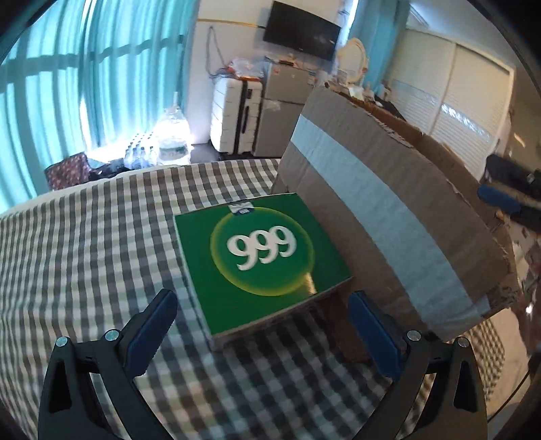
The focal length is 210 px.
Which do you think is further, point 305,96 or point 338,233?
point 305,96

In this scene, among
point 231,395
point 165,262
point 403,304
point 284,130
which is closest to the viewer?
point 403,304

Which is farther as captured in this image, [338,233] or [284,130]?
[284,130]

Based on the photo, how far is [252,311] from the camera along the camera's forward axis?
11.0 cm

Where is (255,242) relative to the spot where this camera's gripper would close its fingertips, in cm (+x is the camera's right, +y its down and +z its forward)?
(-0.4, -2.7, 0.8)

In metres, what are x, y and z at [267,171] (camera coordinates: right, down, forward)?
(0.007, -0.092, 0.311)

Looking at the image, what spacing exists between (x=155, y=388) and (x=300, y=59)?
2.123 metres

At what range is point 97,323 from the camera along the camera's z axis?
0.133m

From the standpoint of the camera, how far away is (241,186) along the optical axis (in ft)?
0.925

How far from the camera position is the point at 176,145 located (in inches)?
45.22

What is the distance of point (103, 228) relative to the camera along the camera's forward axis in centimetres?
19.5

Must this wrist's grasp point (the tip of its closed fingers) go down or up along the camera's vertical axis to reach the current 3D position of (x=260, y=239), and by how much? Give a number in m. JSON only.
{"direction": "up", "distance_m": 0.030}

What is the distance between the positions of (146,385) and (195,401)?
4.2 centimetres

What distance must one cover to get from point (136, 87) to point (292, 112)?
50.97 inches

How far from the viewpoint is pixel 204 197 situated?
25.7 centimetres

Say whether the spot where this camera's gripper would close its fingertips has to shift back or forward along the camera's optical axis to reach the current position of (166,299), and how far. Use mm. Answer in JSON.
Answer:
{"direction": "back", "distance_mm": 38}

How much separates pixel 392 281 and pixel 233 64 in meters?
1.625

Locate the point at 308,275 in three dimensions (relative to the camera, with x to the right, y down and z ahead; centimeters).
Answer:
(3.0, 2.9, 13.4)

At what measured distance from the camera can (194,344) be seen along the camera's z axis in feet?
0.493

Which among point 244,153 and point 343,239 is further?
point 244,153

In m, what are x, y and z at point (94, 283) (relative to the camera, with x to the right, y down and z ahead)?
(-0.171, 0.053, 0.156)

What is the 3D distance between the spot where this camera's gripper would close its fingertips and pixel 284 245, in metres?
0.032

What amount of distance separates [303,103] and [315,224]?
1.595 m

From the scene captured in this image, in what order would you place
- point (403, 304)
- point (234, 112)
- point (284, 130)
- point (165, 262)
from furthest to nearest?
point (284, 130)
point (234, 112)
point (165, 262)
point (403, 304)

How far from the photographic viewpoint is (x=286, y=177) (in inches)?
8.70

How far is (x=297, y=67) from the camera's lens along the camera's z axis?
1151mm

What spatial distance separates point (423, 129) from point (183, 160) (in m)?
2.371
